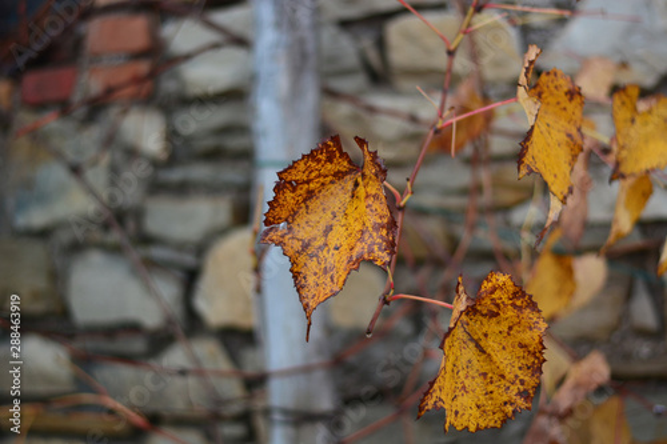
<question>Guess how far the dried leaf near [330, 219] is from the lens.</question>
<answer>0.343 meters</answer>
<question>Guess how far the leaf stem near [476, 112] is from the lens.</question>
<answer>0.373 meters</answer>
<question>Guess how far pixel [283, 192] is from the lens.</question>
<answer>0.341 meters</answer>
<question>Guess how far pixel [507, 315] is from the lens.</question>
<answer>0.339 meters</answer>
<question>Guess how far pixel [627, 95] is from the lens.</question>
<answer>0.430 meters</answer>
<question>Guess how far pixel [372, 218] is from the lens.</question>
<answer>0.327 meters</answer>
